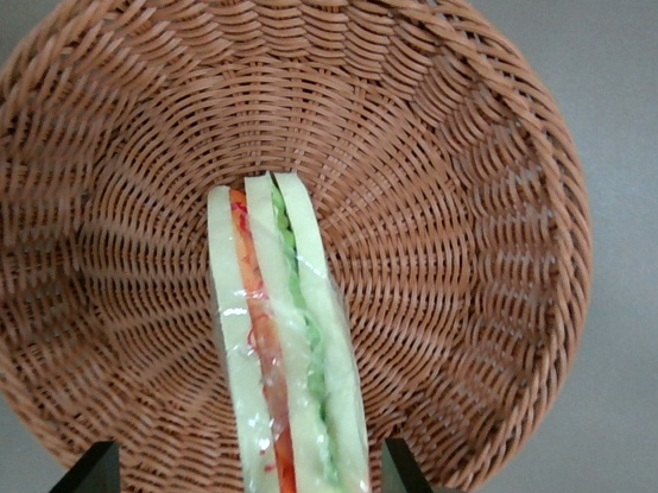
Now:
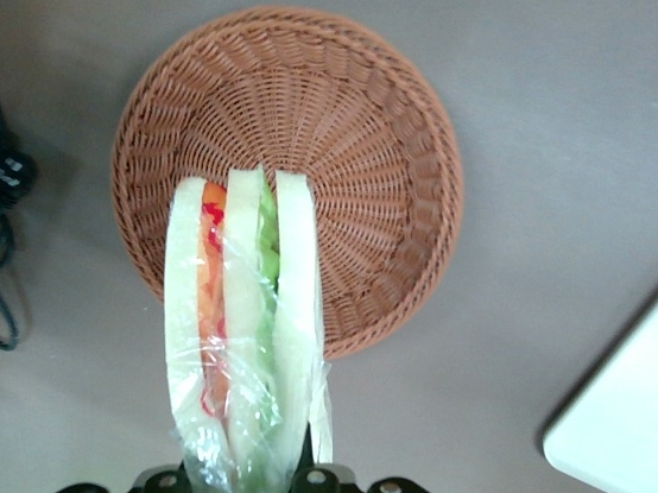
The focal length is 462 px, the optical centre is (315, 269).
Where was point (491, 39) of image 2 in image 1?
[616, 24]
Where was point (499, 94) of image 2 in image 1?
[624, 114]
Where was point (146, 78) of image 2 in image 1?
[16, 60]
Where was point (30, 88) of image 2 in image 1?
out of view
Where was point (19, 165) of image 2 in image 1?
out of view
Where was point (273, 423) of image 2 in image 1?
moved
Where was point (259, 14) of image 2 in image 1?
out of view
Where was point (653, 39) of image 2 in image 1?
out of view
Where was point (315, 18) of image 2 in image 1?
out of view
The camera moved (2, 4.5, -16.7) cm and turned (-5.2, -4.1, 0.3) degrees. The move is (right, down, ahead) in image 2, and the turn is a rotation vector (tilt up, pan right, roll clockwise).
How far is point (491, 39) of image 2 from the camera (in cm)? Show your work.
In image 1: (616, 24)
Lens distortion: small
Corrected for the turn = (616, 24) rotated by (5.2, 4.1, -0.3) degrees = (683, -50)
Parallax in x = 683 - 491 = 192 px
Pixels from centre = 683 - 315 = 368 px
Depth = (focal length · move right - pixels from centre · move ahead) / parallax = (462 · 2 - 368 · (-16.7)) / 192 = (924 - (-6145.6)) / 192 = 7069.6 / 192 = 36.8 cm
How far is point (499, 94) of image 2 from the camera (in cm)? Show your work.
In image 1: (624, 114)
Lens distortion: small
Corrected for the turn = (624, 114) rotated by (5.2, 4.1, -0.3) degrees = (686, 54)
Parallax in x = 686 - 499 = 187 px
Pixels from centre = 686 - 315 = 371 px
Depth = (focal length · move right - pixels from centre · move ahead) / parallax = (462 · 2 - 371 · (-16.7)) / 187 = (924 - (-6195.7)) / 187 = 7119.7 / 187 = 38.1 cm
